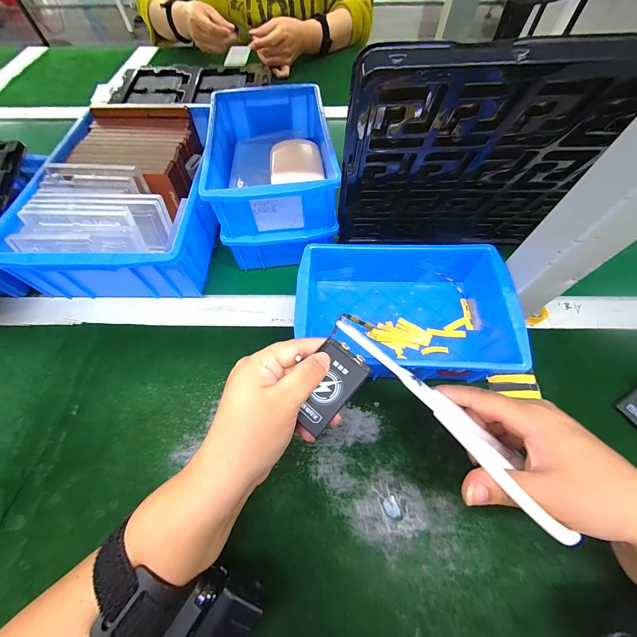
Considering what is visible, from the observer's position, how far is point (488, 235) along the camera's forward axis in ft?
1.165

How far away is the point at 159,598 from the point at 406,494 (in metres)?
0.187

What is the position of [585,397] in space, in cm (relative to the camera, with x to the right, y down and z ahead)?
(27.1, 8.0, 28.3)

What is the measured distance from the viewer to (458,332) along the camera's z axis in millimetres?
301

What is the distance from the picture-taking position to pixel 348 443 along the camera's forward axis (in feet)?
0.860

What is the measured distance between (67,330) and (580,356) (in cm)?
57.9

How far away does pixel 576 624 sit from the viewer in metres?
0.202

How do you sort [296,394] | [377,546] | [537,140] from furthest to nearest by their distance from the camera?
1. [377,546]
2. [537,140]
3. [296,394]

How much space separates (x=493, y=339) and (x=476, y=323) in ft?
0.120

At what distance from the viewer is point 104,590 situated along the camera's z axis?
150 millimetres

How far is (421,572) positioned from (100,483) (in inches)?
11.04

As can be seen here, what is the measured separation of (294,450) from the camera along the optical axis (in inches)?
10.23

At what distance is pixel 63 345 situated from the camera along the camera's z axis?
0.313m

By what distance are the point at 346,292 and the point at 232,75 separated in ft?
1.707

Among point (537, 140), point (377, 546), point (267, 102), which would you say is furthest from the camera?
point (267, 102)

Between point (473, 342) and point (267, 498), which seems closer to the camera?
point (267, 498)

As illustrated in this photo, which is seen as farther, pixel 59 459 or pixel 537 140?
pixel 59 459

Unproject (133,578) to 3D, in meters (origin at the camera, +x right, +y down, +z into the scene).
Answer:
(-0.100, 0.141, 0.151)

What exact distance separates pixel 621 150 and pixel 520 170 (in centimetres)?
7.0

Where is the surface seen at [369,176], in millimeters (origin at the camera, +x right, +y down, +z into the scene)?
(44, -123, 241)

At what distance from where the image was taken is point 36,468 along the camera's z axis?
9.93 inches

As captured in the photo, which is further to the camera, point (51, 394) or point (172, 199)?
point (172, 199)

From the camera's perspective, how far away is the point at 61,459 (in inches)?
10.13
